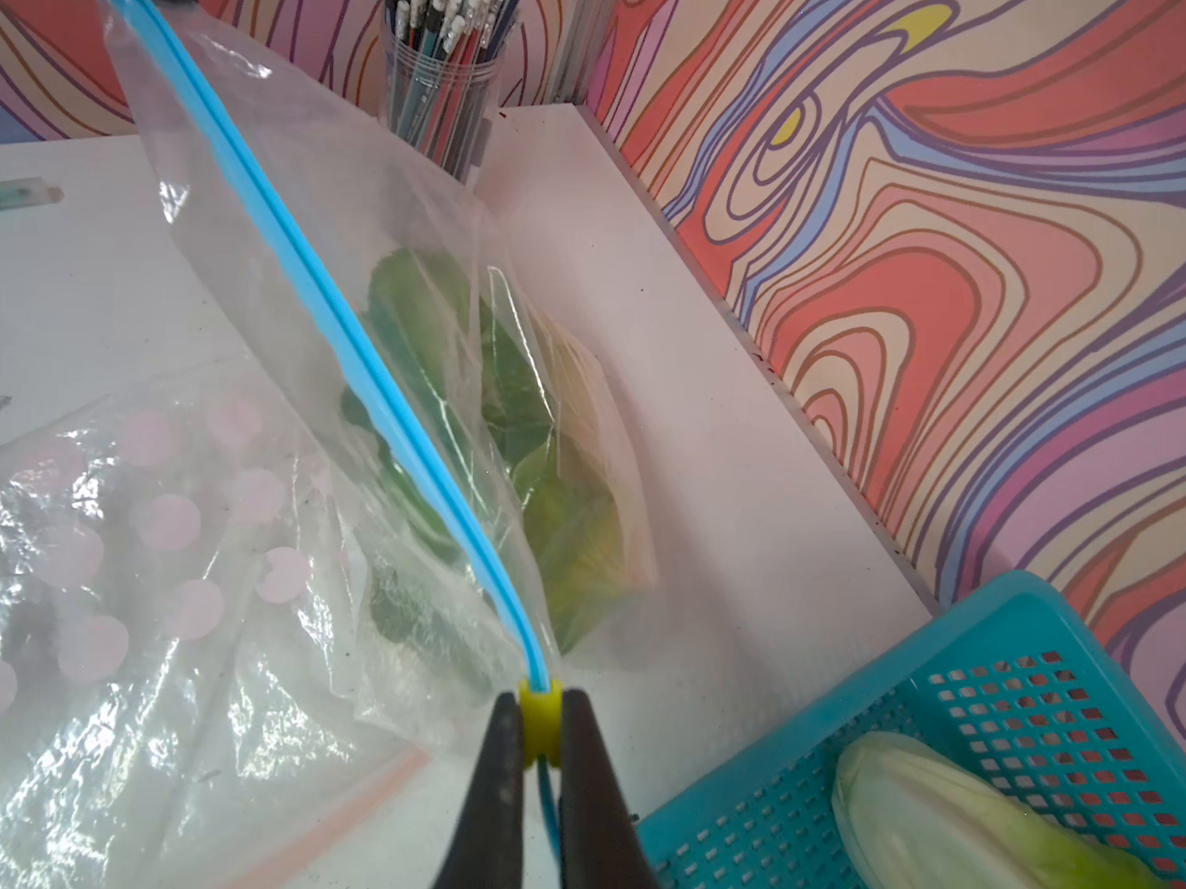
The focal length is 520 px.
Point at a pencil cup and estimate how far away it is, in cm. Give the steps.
Location: (438, 106)
Edges: (384, 97), (491, 119)
Size in pixels = √((491 - 384)² + (119 - 97)²) = 109 px
Actual size ≈ 7.6 cm
Distance from the camera = focal length · actual size / size in pixels = 520 · 7.6 / 109 = 36.3 cm
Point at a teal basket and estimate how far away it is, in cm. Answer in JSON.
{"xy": [1003, 685], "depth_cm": 34.2}
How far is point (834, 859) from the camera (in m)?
0.31
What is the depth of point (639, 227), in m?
0.54
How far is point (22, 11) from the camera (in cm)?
37.7
